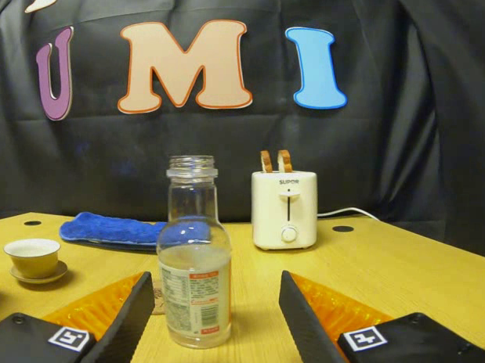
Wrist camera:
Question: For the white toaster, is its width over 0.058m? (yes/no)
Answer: Yes.

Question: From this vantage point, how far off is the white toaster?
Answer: Approx. 0.472m.

